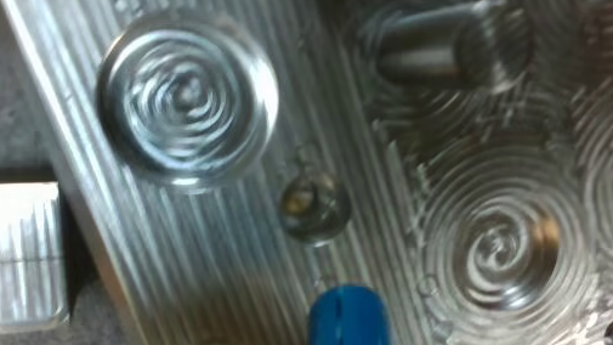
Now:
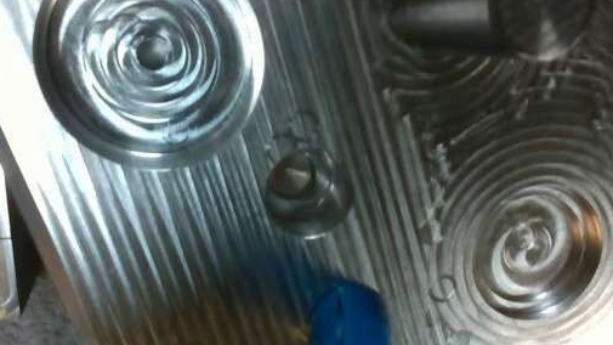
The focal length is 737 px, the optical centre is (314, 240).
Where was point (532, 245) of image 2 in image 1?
[500, 248]
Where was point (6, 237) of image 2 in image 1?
[59, 256]
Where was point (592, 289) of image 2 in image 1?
[552, 283]
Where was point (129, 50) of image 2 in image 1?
[165, 96]
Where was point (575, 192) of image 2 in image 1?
[534, 202]
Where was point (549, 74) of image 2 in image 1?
[506, 105]
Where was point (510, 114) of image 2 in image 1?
[477, 138]
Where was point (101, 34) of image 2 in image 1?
[143, 84]
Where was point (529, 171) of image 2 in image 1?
[494, 185]
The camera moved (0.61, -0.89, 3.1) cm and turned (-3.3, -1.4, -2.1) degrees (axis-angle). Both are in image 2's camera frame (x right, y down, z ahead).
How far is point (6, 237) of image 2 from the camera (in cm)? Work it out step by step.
Match in image 1: (59, 256)
Lens distortion: small
Without the rotation = (59, 256) rotated by (3.3, 1.4, 2.1) degrees = (79, 205)
Shift in x = 79 - 6 = 73 px
Pixels from centre = 79 - 314 = -235 px
Depth = (focal length · move right - pixels from centre · move ahead) / shift = (737 · 0.61 - (-235) · 3.1) / 73 = (449.57 - (-728.5)) / 73 = 1178.07 / 73 = 16.1 cm
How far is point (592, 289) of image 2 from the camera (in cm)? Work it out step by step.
Match in image 1: (552, 283)
Lens distortion: small
Without the rotation = (552, 283) rotated by (3.3, 1.4, 2.1) degrees = (571, 250)
Shift in y = 250 - 289 = -39 px
Pixels from centre = 250 - 240 = 10 px
Depth = (focal length · move down - pixels from centre · move ahead) / shift = (737 · (-0.89) - 10 · 3.1) / (-39) = (-655.93 - 31) / (-39) = -686.93 / (-39) = 17.6 cm
